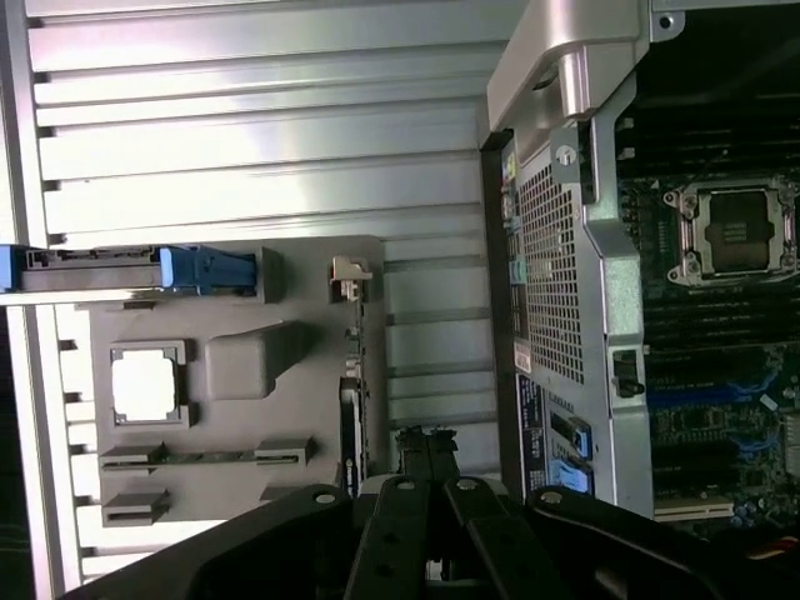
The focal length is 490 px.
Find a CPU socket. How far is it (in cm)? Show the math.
Pixel: (734, 224)
Endpoints: (729, 180), (735, 284)
Size in pixels = sqrt((735 - 729)^2 + (284 - 180)^2) = 104 px
Physical size ≈ 7.5 cm
Distance = focal length * physical size / size in pixels = 490 * 7.5 / 104 = 35.3 cm
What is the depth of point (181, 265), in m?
0.209
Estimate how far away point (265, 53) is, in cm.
36.3
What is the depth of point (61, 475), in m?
0.371
